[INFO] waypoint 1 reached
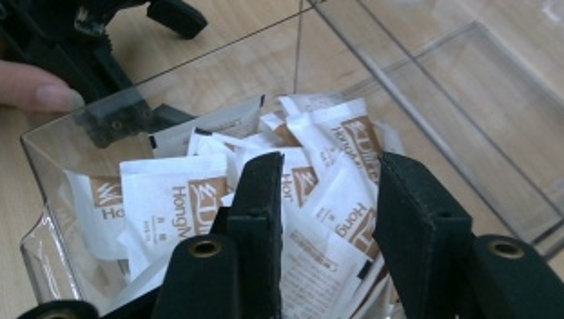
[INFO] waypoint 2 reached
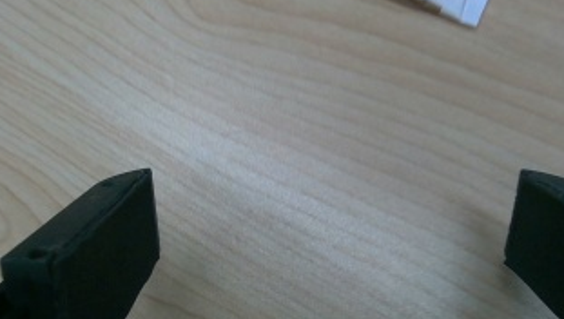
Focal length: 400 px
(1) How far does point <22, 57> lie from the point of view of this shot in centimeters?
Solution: 14.3
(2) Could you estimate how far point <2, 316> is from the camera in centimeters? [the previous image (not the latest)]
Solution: 22.4
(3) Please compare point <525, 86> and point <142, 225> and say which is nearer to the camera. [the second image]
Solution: point <142, 225>
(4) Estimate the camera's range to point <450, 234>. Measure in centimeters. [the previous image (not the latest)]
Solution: 7.2
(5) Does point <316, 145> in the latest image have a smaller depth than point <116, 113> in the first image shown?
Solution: yes
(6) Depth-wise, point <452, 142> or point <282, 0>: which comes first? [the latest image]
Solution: point <452, 142>
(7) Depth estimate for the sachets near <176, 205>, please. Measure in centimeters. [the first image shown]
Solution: 18.5
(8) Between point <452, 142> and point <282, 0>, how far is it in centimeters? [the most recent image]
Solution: 7.8
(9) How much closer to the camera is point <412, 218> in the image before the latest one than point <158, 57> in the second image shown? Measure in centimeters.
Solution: 5.8
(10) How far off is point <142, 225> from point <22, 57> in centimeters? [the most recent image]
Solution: 10.1
